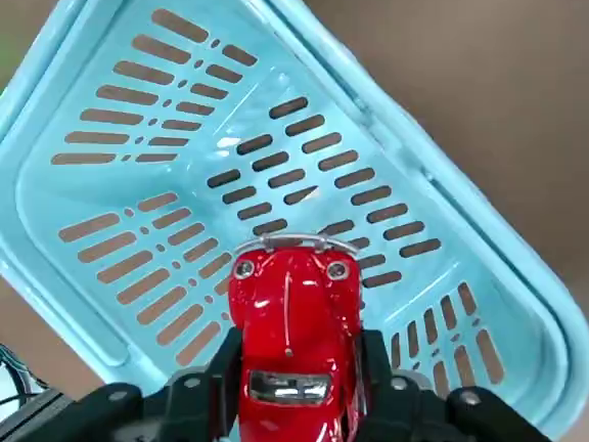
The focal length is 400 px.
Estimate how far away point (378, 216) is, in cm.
36.2
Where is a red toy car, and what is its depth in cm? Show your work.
Location: (293, 295)
Opposite edges: (243, 349), (356, 345)
Apparent span = sqrt((356 - 243)^2 + (349 - 345)^2) = 113 px
Real span ≈ 3.8 cm
Distance from the camera = focal length * real span / apparent span = 400 * 3.8 / 113 = 13.5 cm
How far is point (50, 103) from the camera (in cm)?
21.5
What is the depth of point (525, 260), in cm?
17.2
